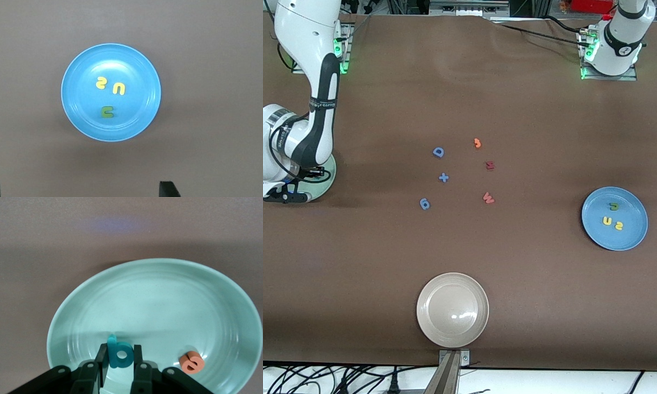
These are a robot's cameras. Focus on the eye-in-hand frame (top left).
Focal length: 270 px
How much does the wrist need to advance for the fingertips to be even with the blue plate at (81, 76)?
The blue plate at (81, 76): 392 mm.
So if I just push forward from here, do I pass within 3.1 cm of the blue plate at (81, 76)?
nope
